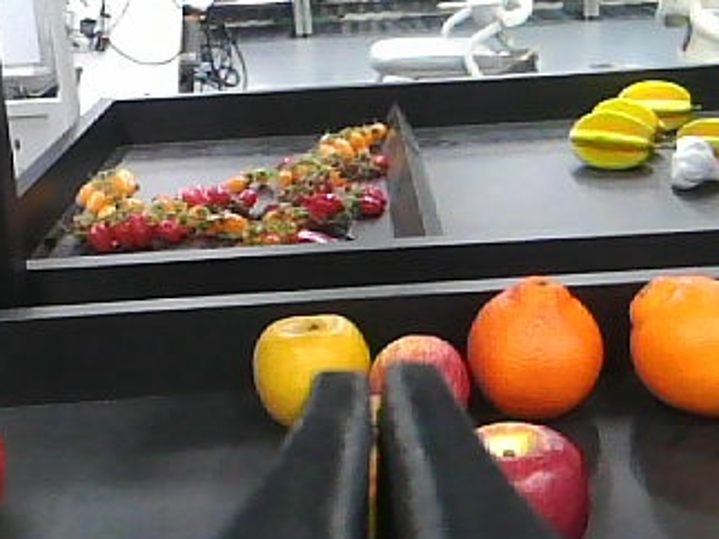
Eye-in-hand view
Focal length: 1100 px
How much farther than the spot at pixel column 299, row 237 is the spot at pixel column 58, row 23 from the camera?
33 centimetres
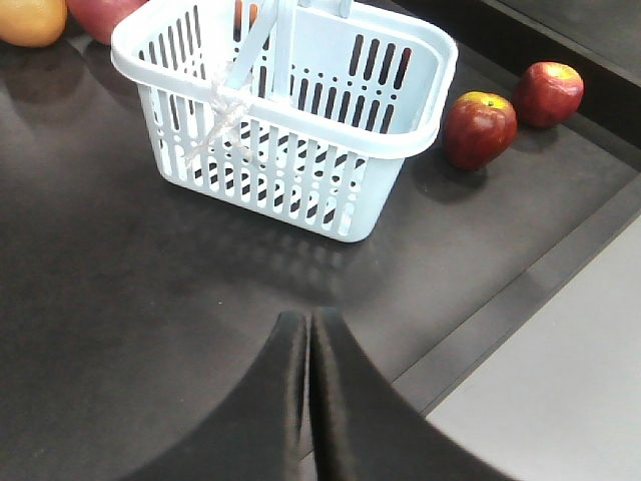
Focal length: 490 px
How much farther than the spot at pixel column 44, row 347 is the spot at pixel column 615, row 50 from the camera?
33 centimetres
